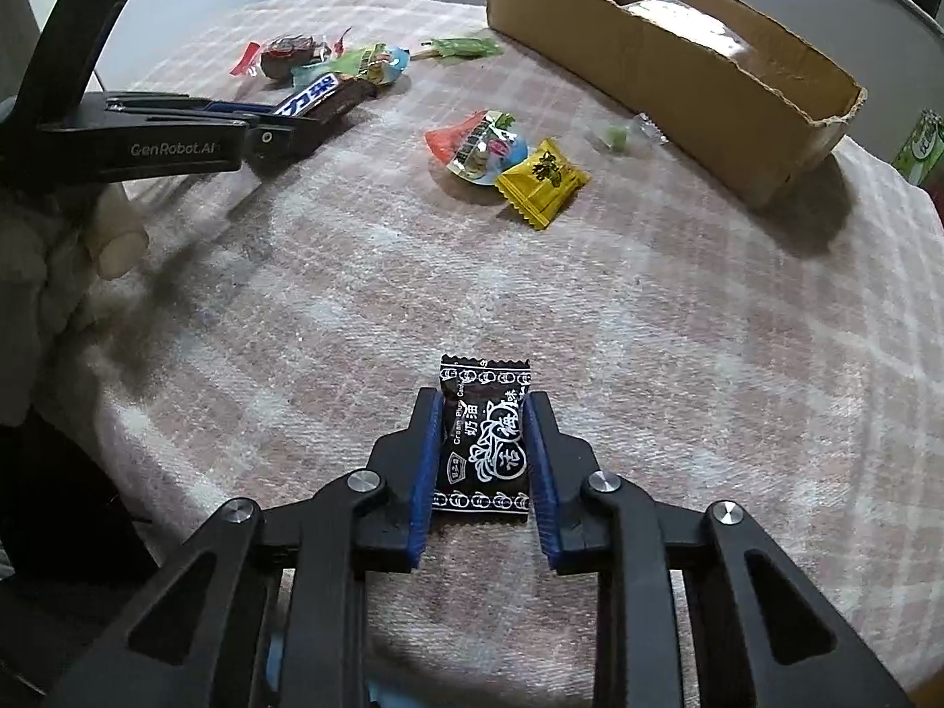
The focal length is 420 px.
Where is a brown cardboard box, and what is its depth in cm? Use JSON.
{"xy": [761, 124], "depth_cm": 14.6}
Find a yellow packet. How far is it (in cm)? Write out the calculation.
Pixel: (536, 186)
Edge pixels: (522, 162), (563, 203)
Apparent size = sqrt((563 - 522)^2 + (203 - 162)^2) = 58 px
Real size: about 2.5 cm
Depth = focal length * real size / apparent size = 420 * 2.5 / 58 = 18.1 cm
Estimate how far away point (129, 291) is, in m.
0.148
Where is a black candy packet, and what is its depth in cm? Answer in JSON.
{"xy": [484, 462], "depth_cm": 11.0}
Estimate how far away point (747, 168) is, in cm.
16.7
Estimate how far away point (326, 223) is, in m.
0.167
